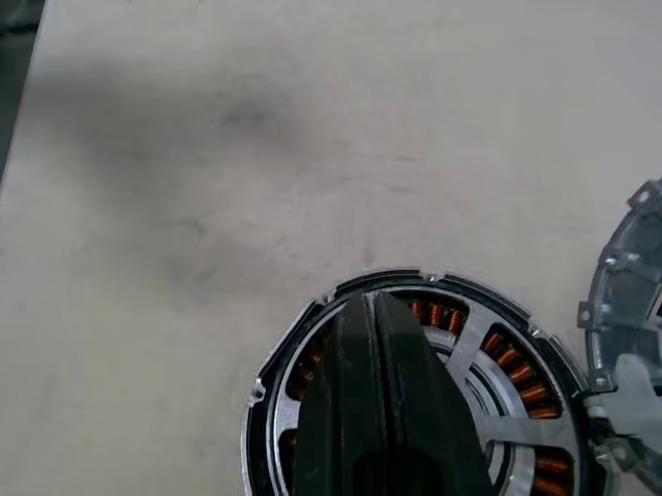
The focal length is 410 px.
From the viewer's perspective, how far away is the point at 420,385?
67 millimetres

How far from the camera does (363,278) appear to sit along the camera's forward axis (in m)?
0.121

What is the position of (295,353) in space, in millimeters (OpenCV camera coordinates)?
(-8, 27, 106)

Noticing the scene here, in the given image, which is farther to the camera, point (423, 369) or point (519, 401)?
point (519, 401)

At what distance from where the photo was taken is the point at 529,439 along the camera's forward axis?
0.100 m

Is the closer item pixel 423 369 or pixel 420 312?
pixel 423 369

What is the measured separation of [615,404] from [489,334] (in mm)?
32

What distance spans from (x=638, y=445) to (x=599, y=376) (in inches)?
0.59

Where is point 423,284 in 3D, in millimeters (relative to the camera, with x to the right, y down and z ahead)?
(28, 10, 118)

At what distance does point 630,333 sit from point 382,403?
0.085 m

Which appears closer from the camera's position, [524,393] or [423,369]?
[423,369]

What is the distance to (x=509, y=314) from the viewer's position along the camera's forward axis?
0.112 metres

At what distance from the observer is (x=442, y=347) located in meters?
0.115

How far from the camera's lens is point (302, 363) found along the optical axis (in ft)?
0.348

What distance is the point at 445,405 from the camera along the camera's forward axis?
6.5 centimetres

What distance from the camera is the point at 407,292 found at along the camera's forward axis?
0.112m

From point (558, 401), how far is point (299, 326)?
0.067 m

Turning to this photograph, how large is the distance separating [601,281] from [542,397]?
0.038 m

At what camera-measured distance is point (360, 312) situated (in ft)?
0.279

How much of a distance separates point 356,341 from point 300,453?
21 mm

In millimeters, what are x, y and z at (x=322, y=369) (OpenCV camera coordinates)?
(-1, 21, 72)
